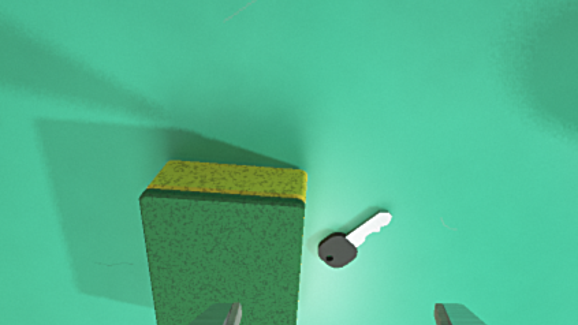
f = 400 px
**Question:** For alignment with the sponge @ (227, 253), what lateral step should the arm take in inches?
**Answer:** 1.8 left

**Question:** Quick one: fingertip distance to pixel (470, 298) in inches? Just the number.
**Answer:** 4.8

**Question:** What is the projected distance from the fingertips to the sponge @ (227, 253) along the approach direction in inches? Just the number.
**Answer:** 1.4

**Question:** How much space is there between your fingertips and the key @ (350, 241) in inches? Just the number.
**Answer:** 2.8

